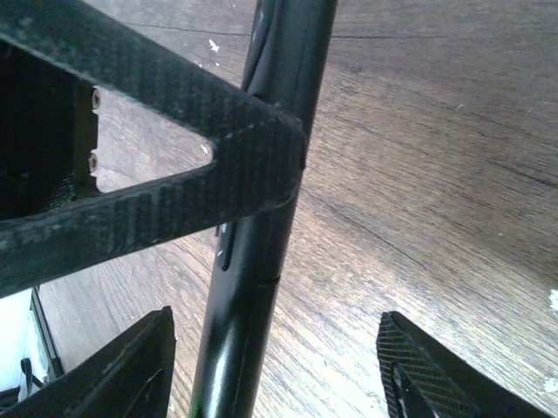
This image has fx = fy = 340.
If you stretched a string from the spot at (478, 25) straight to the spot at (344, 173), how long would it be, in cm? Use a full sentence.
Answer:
The vector from the spot at (478, 25) to the spot at (344, 173) has a length of 7.3 cm.
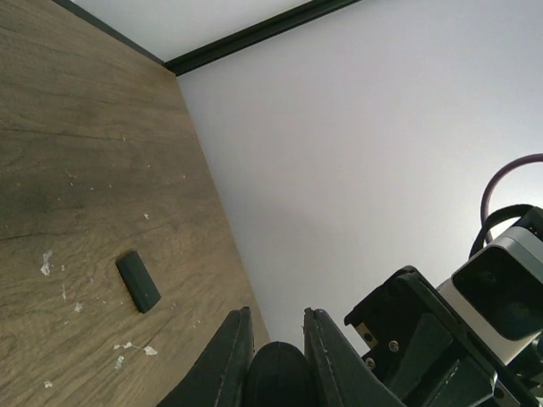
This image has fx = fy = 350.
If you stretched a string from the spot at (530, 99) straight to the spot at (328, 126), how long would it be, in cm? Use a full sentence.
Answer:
The vector from the spot at (530, 99) to the spot at (328, 126) has a length of 41.8 cm.
